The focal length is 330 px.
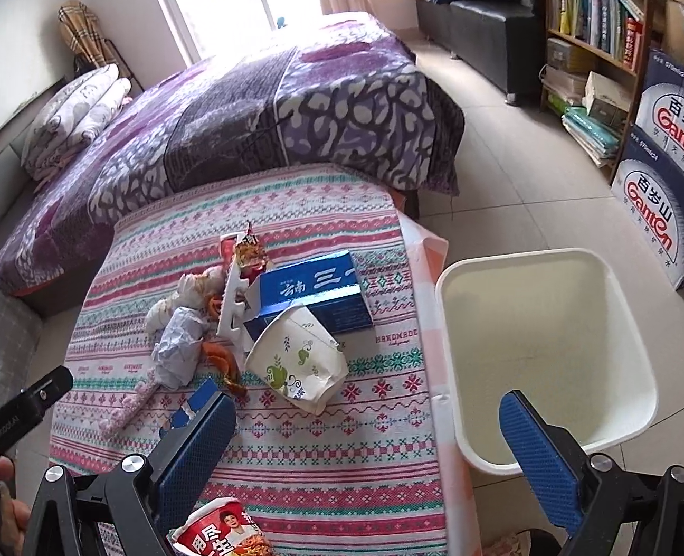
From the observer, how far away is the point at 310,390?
252 mm

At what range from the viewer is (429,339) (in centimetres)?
29.3

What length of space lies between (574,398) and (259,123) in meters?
0.695

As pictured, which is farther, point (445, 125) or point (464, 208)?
point (464, 208)

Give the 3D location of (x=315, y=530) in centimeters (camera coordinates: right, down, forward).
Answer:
(-2.7, 21.1, 21.3)

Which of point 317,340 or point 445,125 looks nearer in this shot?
point 317,340

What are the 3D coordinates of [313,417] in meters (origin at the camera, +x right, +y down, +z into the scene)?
(-0.028, 0.127, 0.277)

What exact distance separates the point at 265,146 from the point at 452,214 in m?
0.451

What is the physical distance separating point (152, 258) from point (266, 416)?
13.51 inches

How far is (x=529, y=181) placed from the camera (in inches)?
29.56

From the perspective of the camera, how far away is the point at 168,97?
1.010 m

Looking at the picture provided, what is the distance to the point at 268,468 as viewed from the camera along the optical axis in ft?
0.837

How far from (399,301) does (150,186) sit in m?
0.596

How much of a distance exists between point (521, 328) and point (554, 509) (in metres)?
0.420

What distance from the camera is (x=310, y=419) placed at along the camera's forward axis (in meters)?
0.277

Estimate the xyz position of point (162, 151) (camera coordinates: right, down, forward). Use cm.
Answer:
(-38.4, -27.5, 58.2)

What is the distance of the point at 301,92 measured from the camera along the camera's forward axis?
529 millimetres

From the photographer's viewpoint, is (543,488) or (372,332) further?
(372,332)

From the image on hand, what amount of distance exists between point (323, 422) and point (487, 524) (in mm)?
351

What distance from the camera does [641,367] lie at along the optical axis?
215mm

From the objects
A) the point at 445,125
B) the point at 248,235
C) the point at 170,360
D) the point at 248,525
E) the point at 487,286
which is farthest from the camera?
the point at 445,125

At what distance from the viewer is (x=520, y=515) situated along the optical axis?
346 mm

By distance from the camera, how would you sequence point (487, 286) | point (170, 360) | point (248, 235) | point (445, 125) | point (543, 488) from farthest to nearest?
point (445, 125) > point (248, 235) > point (487, 286) > point (170, 360) > point (543, 488)
